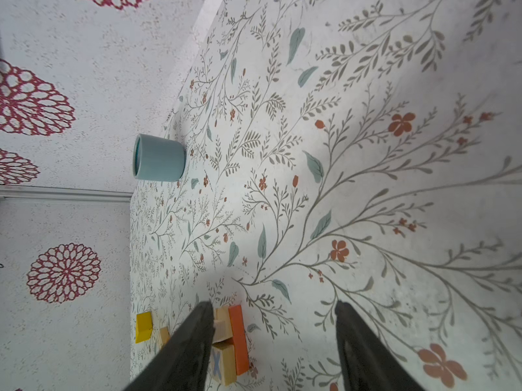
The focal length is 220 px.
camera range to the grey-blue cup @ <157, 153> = 37.7 centimetres
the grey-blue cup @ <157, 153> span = 10.4 centimetres
